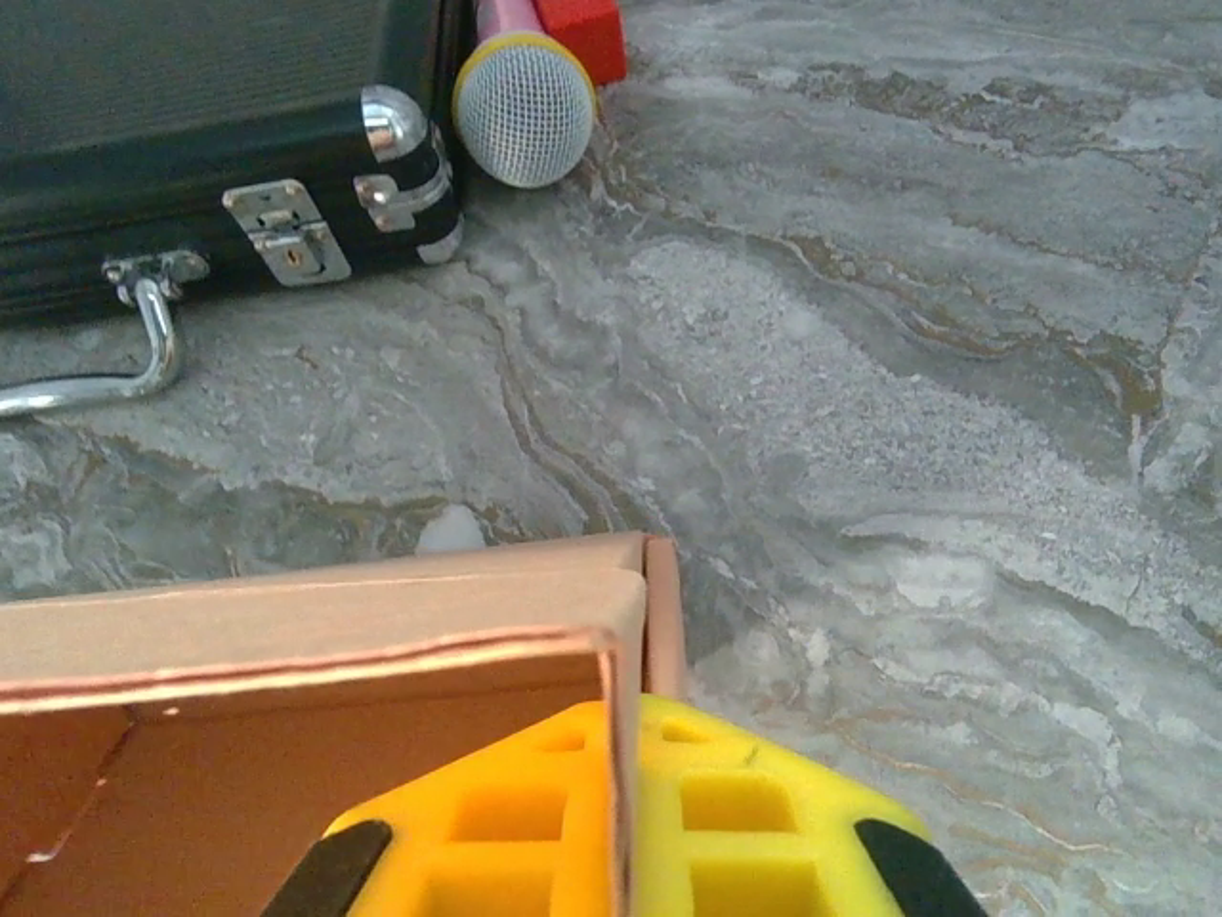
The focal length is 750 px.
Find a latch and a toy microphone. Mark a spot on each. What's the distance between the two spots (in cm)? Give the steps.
Latch: pixel (277, 214), depth ≈ 23.8 cm
Toy microphone: pixel (524, 94), depth ≈ 25.2 cm
Offset across the image ≈ 9.0 cm
Depth offset = 25.2 − 23.8 = 1.4 cm
Total distance = √(offset across the image² + depth offset²) = √(9.0² + 1.4²) = 9.1 cm
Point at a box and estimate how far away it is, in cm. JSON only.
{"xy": [193, 726], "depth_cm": 19.2}
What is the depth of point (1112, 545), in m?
0.19
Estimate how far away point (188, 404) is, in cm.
25.7
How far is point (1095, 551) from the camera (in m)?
0.19
